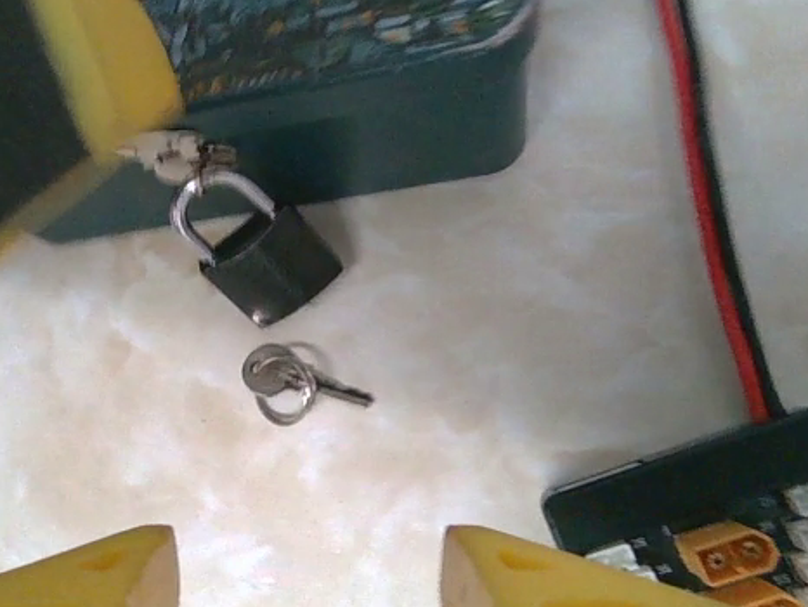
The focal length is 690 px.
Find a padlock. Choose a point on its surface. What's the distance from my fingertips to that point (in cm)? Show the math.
Where the fingertips would meet: pixel (310, 560), depth ≈ 9.3 cm
Padlock: pixel (273, 264), depth ≈ 19.2 cm
Ahead = object depth - fingertip depth = 19.2 - 9.3 = 9.9 cm
Right of the fingertips ≈ -1.0 cm
Down from the fingertips ≈ -4.6 cm
Total distance = sqrt(ahead^2 + right^2 + down^2) = sqrt(9.9^2 + (-1.0)^2 + (-4.6)^2) = 11.0 cm
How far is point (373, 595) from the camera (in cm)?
18.9
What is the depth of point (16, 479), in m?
0.23
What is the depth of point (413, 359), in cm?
19.7
